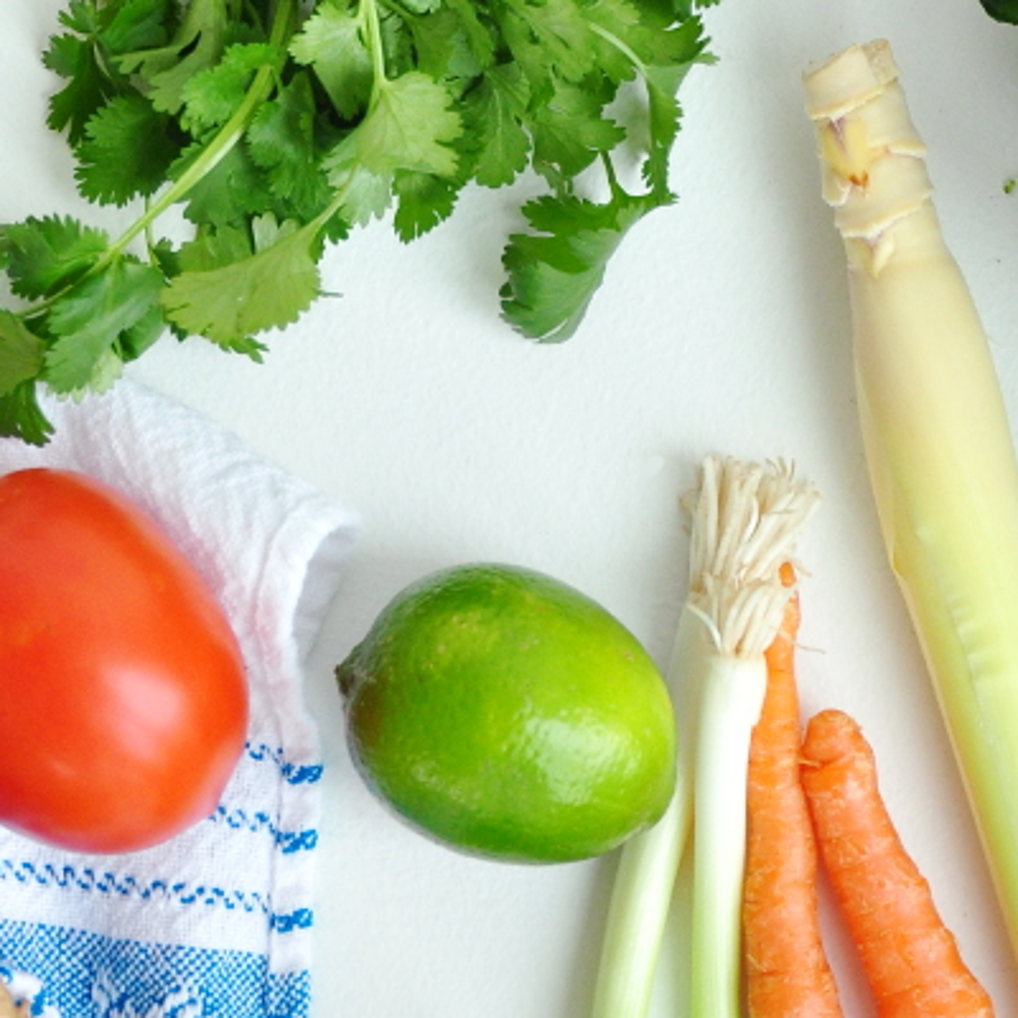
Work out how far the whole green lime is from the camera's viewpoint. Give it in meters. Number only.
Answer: 0.464
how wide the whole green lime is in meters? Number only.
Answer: 0.046
